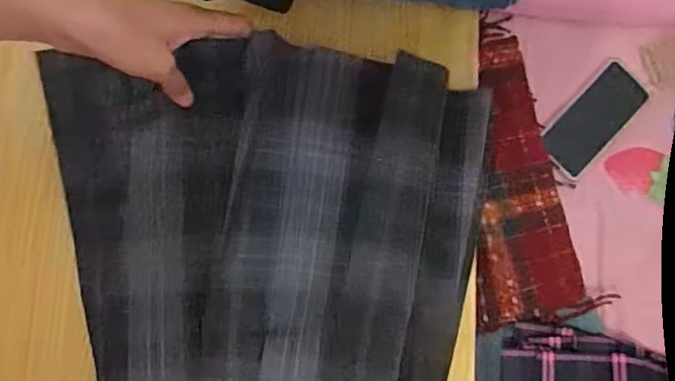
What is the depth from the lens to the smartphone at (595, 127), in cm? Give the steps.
Opposite edges: (632, 75), (552, 162)
Actual span across the view ≈ 15.8 cm
Span in the image = √((632 - 552)² + (162 - 75)²) = 118 px
Focal length ≈ 600 px
Distance from the camera = focal length × actual span / span in the image = 600 × 15.8 / 118 = 80.3 cm
